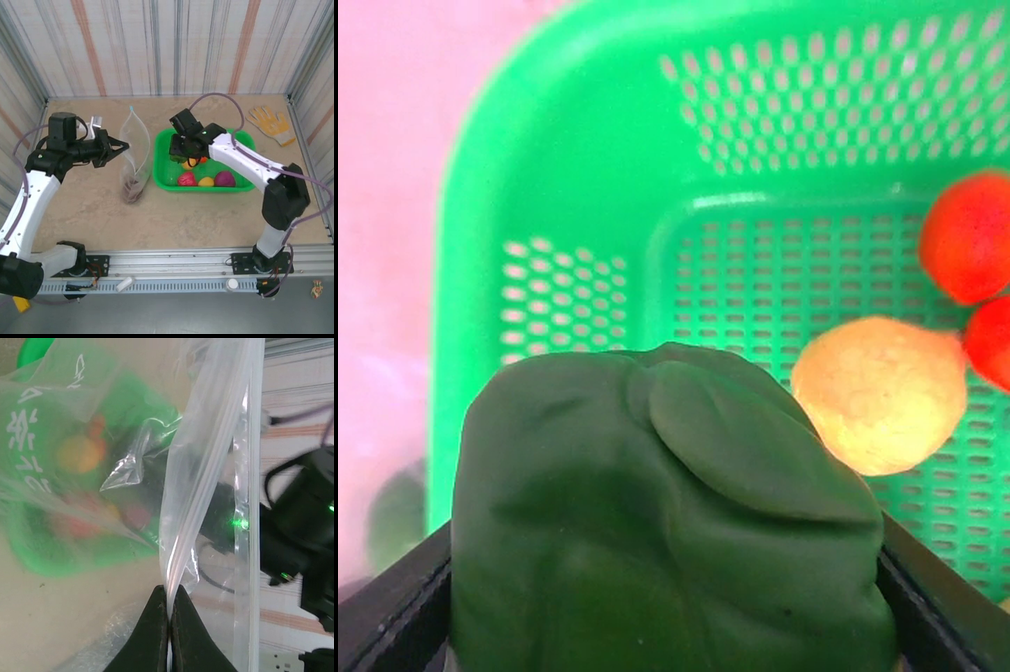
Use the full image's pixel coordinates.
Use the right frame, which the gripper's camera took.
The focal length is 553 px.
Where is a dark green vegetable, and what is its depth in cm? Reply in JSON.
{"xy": [654, 532], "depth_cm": 6.9}
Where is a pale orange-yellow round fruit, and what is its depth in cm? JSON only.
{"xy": [879, 394], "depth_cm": 16.5}
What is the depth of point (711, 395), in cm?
7.9
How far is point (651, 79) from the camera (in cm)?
17.1
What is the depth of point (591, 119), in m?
0.179
